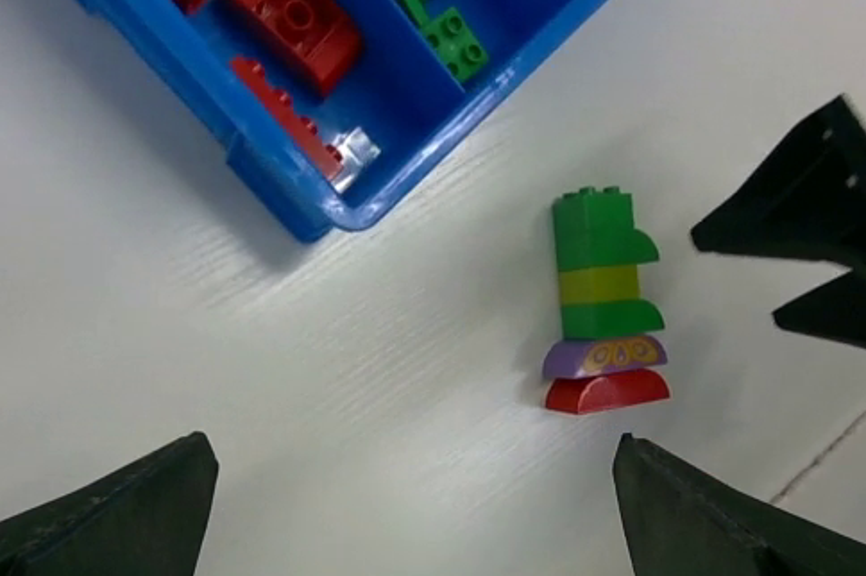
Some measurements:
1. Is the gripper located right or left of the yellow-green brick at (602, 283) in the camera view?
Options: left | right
left
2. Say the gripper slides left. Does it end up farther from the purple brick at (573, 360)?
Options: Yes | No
Yes
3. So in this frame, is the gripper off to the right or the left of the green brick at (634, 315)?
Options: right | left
left
